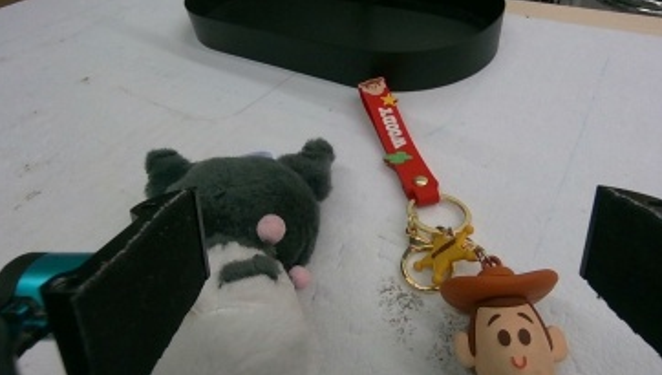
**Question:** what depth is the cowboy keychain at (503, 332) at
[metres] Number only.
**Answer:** 0.122

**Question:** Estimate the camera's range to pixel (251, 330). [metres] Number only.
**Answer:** 0.113

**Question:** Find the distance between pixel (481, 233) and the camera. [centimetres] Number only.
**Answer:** 18.1

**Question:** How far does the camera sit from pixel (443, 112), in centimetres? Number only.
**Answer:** 25.0

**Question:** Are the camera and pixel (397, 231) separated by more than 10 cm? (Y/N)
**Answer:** Y.

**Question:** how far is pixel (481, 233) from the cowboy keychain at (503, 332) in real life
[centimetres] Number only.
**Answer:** 6.6

